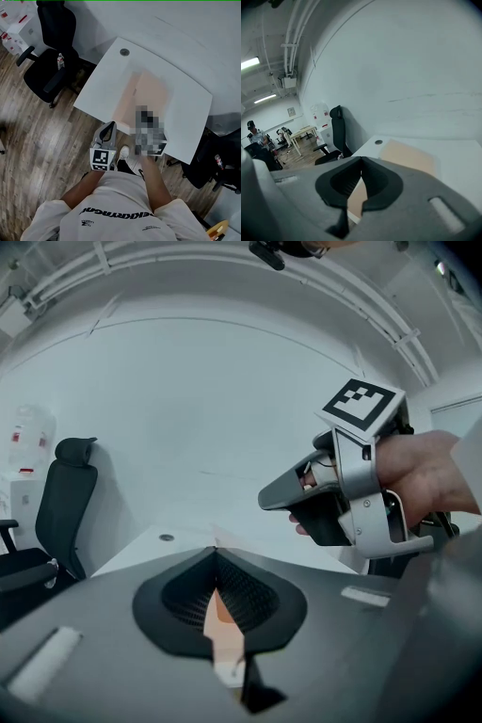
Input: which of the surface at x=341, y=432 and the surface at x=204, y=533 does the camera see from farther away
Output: surface at x=204, y=533
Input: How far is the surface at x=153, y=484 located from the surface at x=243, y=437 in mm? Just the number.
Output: 524
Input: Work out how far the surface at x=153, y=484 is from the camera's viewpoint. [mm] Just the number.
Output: 624
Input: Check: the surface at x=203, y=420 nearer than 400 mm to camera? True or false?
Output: False
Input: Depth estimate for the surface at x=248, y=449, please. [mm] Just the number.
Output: 723
